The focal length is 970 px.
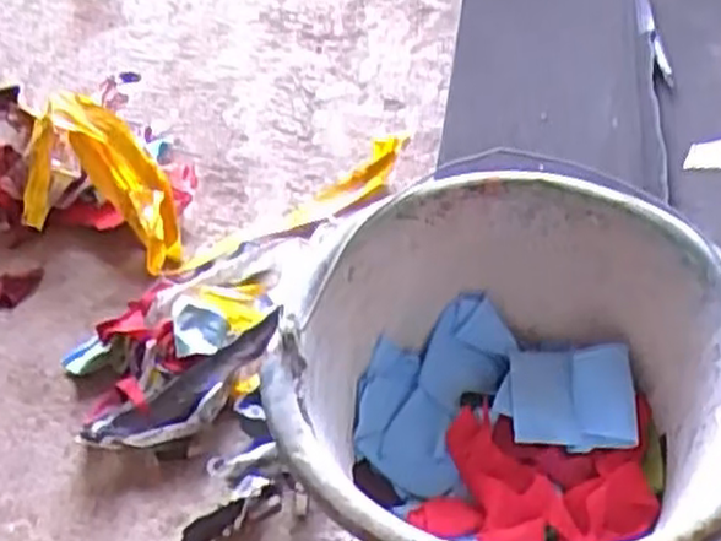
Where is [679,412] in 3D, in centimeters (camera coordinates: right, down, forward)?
(17.7, 7.9, 53.0)

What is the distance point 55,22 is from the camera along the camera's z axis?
44.05 inches

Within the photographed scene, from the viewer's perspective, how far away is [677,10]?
3.012 ft

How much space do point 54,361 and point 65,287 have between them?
7.5 cm

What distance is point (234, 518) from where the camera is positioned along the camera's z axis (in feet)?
2.099

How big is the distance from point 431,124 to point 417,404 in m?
0.414

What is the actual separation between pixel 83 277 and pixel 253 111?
9.49 inches

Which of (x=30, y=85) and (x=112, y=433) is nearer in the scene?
(x=112, y=433)

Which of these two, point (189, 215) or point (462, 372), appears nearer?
point (462, 372)

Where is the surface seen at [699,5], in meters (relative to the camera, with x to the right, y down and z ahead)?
(0.327, -0.255, 0.931)

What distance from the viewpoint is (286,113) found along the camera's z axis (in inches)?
37.46

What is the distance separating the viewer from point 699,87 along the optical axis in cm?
85.7

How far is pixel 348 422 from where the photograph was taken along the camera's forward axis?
0.524 metres

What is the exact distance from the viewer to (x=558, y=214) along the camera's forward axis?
55.0 centimetres

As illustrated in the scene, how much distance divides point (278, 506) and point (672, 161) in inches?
16.71

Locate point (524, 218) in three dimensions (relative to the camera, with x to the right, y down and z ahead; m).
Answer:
(0.095, -0.030, 0.557)

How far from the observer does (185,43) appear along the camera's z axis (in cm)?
104.9

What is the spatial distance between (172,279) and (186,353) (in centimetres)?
8.5

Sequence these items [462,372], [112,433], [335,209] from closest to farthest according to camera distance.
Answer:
[462,372], [112,433], [335,209]

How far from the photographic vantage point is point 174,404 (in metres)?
0.693

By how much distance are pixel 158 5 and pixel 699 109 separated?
620mm

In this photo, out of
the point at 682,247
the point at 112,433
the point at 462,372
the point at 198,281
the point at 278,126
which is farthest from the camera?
the point at 278,126
